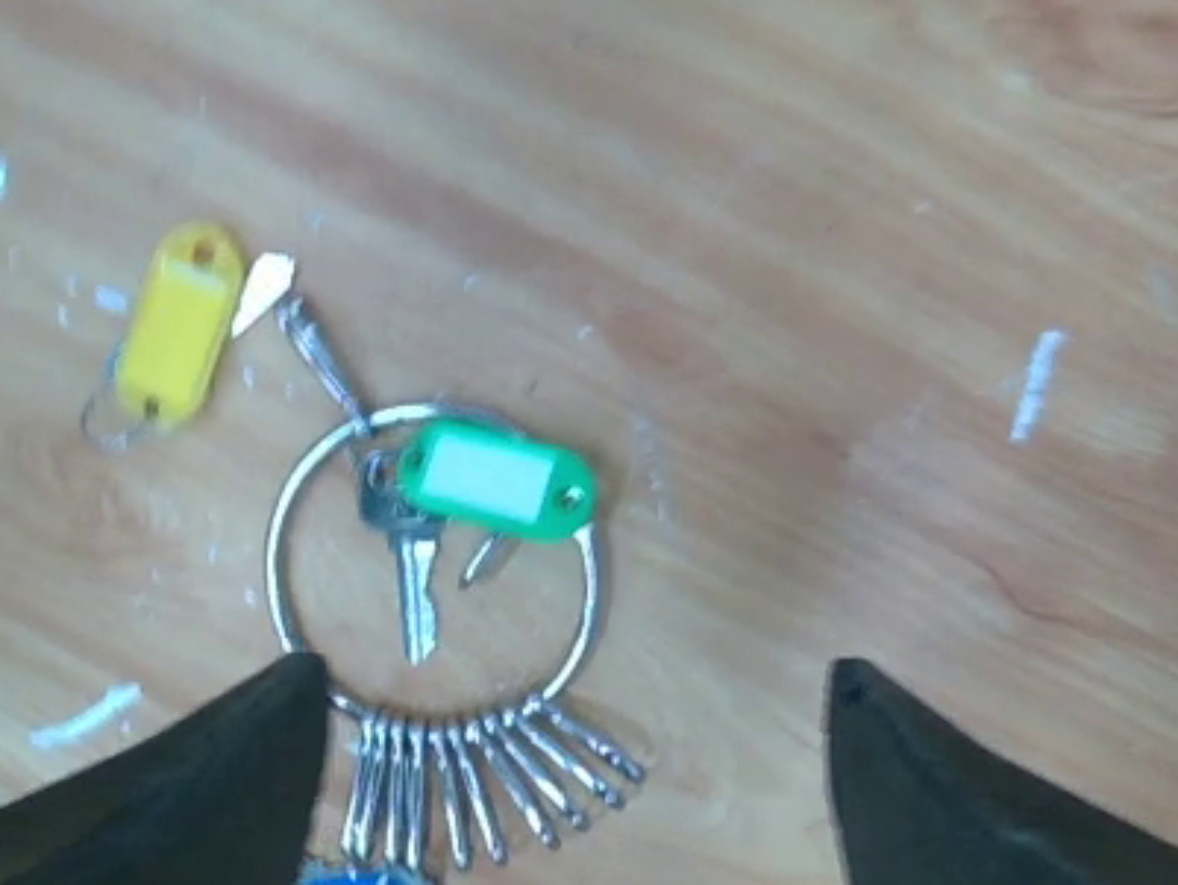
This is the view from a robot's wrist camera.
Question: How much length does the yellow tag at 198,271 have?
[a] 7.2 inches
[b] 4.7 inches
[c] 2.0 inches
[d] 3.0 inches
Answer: [c] 2.0 inches

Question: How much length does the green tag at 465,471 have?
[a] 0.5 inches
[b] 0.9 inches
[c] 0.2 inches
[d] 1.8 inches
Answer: [d] 1.8 inches

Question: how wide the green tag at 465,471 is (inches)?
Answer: 0.9 inches

